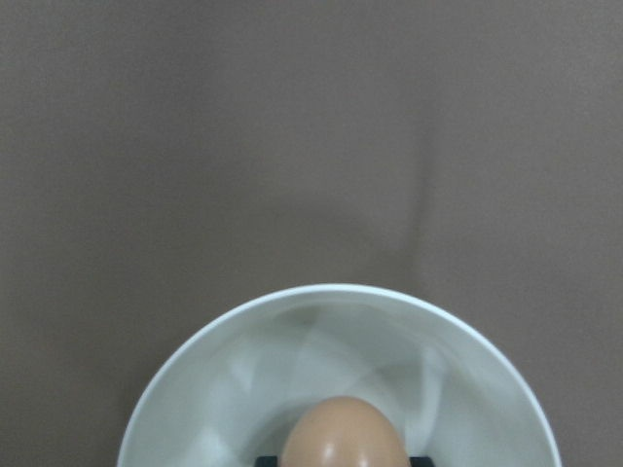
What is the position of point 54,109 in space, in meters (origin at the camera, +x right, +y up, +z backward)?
(-0.098, 0.048, -0.172)

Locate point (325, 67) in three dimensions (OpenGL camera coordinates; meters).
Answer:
(0.005, 0.062, -0.168)

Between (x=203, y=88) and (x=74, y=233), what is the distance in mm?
74

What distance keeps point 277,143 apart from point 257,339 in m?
0.072

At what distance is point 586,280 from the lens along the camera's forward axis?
0.165 meters

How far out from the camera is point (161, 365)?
0.171 metres

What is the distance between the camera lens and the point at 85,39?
0.171 m

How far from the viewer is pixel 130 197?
0.171 meters

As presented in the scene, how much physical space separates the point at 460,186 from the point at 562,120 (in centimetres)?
4.4

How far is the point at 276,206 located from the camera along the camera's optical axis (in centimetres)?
16.9

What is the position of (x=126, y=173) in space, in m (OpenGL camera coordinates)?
(-0.070, 0.024, -0.171)

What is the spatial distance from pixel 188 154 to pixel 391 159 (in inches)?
2.99

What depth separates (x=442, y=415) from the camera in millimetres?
161

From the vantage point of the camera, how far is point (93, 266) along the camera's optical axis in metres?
0.171

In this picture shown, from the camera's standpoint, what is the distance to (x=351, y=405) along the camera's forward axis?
0.148m

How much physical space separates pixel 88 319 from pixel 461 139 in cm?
15.5

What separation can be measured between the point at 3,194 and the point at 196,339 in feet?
0.365

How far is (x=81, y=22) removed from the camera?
17.1 centimetres
